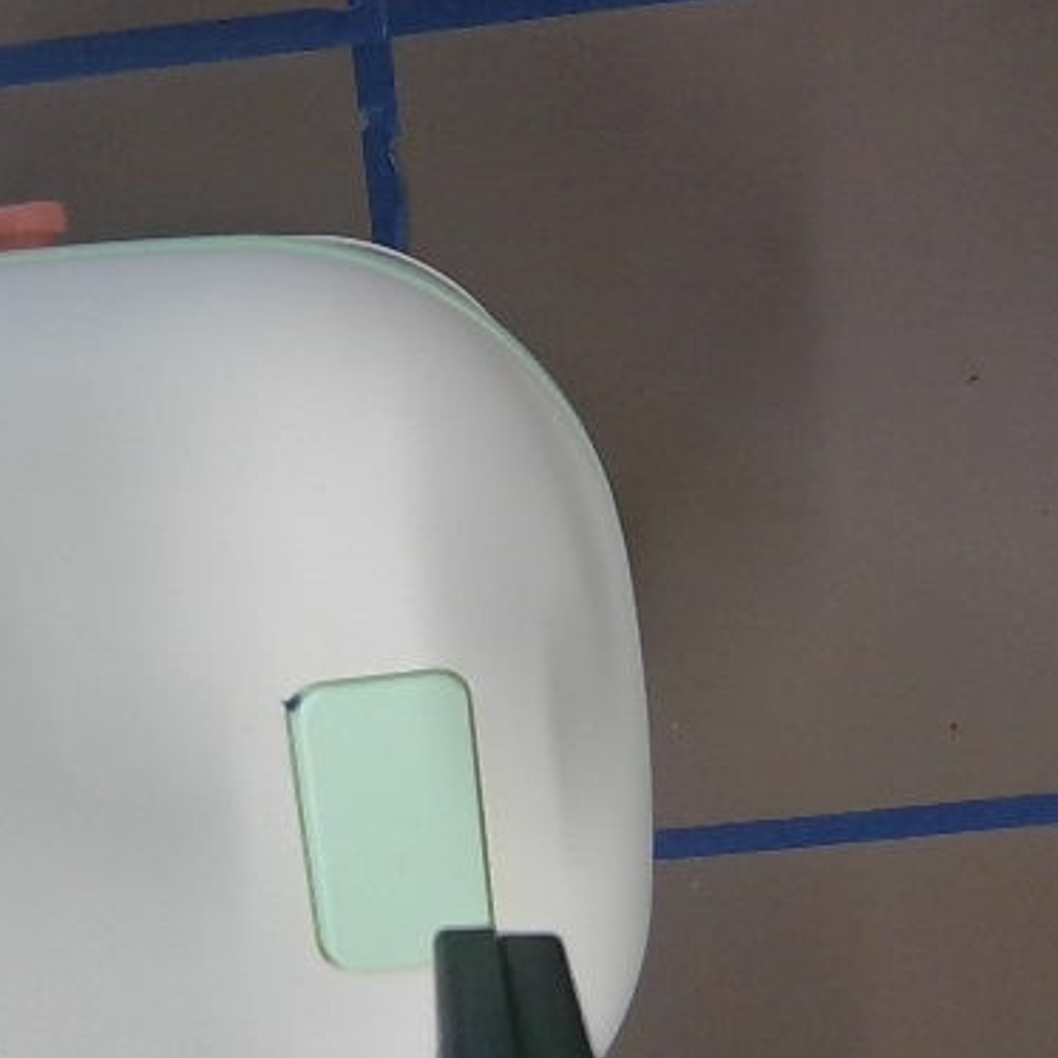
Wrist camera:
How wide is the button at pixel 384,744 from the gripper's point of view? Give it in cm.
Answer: 2.5 cm
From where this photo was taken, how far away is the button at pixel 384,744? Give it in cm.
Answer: 18.2 cm
